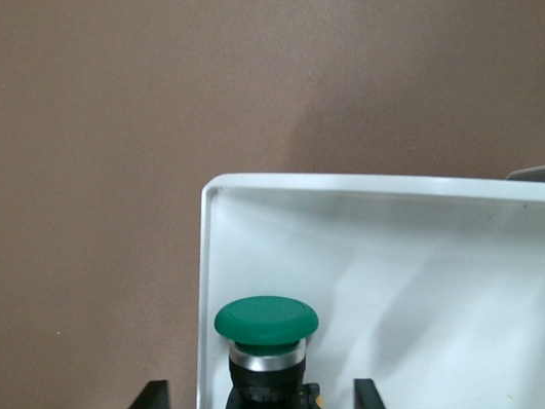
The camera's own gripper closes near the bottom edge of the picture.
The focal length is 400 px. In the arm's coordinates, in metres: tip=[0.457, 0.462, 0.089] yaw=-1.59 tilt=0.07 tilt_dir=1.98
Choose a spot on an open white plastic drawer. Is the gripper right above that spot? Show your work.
Open white plastic drawer: at (449, 216)
Going straight down, the gripper lands at: (260, 393)
Offset right in the picture ≈ 0.073 m
Offset up in the picture ≈ 0.072 m
Picture right, in the arm's axes = (cos(yaw), sin(yaw)) = (cos(-1.59), sin(-1.59)) = (-0.019, -1.000)
Picture up, in the arm's axes = (-sin(yaw), cos(yaw)) = (1.000, -0.019)
Move = offset right × picture right + offset up × picture up = 0.073 × (-0.019, -1.000) + 0.072 × (1.000, -0.019) = (0.071, -0.074) m
Target = tip + move = (0.457, 0.462) + (0.071, -0.074) = (0.528, 0.388) m
Distance to move = √(0.071² + (-0.074)²) = 0.103 m
Lined up (within 0.02 m)? 0.103 ≥ 0.02, so no
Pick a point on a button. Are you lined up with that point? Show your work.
Button: at (264, 374)
Going straight down, the gripper lands at: (260, 393)
Offset right in the picture ≈ 0.005 m
Offset up in the picture ≈ 0.022 m
Picture right, in the arm's axes = (cos(yaw), sin(yaw)) = (cos(-1.59), sin(-1.59)) = (-0.019, -1.000)
Picture up, in the arm's axes = (-sin(yaw), cos(yaw)) = (1.000, -0.019)
Move = offset right × picture right + offset up × picture up = 0.005 × (-0.019, -1.000) + 0.022 × (1.000, -0.019) = (0.022, -0.005) m
Target = tip + move = (0.457, 0.462) + (0.022, -0.005) = (0.479, 0.457) m
Distance to move = √(0.022² + (-0.005)²) = 0.023 m
Lined up (within 0.02 m)? 0.023 ≥ 0.02, so no
